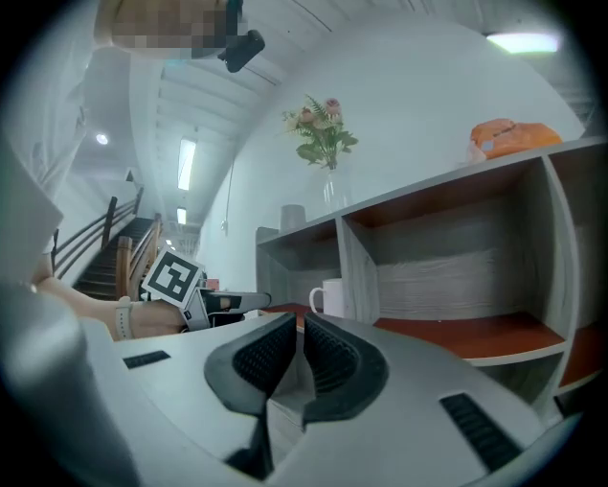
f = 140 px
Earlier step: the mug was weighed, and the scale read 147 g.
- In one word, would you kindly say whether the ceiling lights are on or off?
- On
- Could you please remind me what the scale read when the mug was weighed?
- It read 147 g.
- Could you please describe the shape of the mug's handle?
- The mug's handle is a curved loop.
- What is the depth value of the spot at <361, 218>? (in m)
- approx. 0.243 m
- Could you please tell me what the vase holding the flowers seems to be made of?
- The vase seems to be made of clear glass.
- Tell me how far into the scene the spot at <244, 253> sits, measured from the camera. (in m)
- approx. 0.923 m
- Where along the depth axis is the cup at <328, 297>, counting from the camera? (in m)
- approx. 0.271 m
